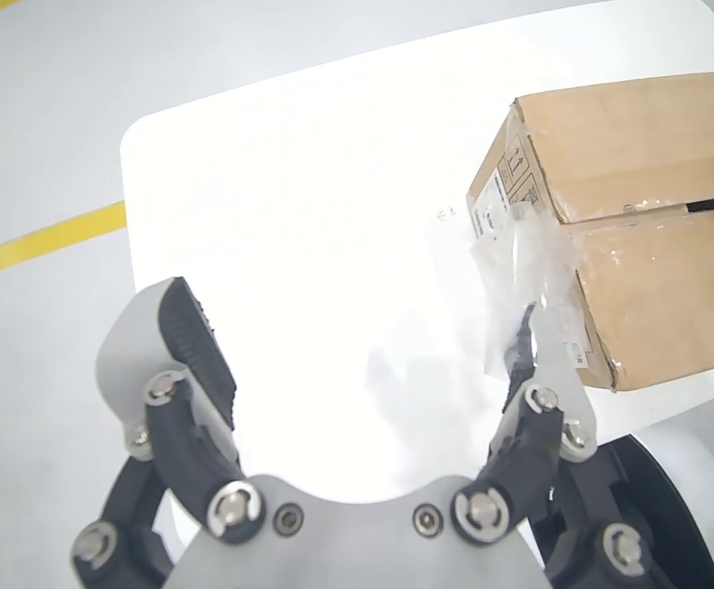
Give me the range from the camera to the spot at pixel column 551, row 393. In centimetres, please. The spot at pixel column 551, row 393 sits about 8.4 centimetres away.
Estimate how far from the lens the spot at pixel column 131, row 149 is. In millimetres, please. Its depth is about 453 millimetres.
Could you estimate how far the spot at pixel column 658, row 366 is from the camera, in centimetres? That's 22.0 centimetres.
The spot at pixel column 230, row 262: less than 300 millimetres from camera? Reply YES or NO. NO.
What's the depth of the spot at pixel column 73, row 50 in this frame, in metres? That's 1.262 metres.
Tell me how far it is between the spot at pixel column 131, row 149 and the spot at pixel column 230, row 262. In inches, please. It comes to 9.3 inches.
